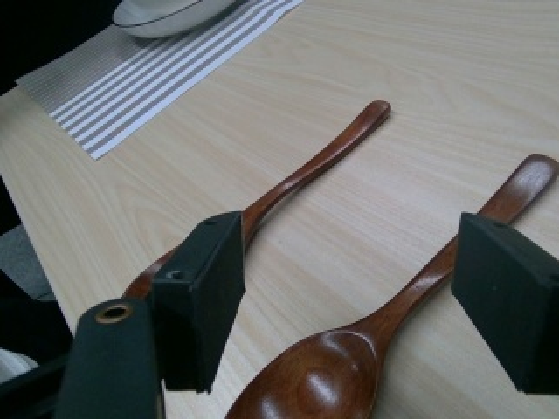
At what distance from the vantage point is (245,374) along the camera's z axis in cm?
16.1

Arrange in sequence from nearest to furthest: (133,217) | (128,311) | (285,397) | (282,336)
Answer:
(128,311), (285,397), (282,336), (133,217)

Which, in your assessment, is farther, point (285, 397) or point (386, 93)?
point (386, 93)

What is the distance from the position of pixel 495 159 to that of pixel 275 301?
0.420 ft

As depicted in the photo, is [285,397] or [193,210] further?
[193,210]

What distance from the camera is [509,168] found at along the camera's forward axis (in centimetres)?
17.3

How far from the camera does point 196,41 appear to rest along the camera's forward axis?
412mm

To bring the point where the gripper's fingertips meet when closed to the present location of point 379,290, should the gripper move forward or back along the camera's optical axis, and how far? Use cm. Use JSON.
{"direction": "forward", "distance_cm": 4.9}

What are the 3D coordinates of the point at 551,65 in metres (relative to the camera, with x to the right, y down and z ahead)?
(0.156, -0.083, 0.205)

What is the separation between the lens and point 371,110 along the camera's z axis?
0.226 metres

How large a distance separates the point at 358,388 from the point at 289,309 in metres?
0.050

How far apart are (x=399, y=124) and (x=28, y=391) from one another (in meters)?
0.206

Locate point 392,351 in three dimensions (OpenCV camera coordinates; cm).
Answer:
(4.4, 5.5, 14.3)

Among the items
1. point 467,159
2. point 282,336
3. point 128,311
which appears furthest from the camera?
point 467,159

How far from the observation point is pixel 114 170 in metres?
0.304

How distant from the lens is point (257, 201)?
0.681 feet

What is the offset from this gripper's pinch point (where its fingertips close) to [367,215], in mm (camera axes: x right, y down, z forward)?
(26, -3, 77)

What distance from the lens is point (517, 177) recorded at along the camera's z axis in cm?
16.3

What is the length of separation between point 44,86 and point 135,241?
14.41 inches

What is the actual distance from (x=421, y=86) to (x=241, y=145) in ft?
0.408

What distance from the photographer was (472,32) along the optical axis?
250 millimetres

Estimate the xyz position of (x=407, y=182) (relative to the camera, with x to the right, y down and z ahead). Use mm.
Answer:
(66, -14, 191)

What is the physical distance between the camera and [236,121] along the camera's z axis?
28.5cm

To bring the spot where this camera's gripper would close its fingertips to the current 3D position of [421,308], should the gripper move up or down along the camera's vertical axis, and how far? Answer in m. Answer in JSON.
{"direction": "down", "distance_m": 0.034}

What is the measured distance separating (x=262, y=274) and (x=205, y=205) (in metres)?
0.071

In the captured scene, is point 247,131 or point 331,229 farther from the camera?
point 247,131

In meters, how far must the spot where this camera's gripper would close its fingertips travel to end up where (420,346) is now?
0.065
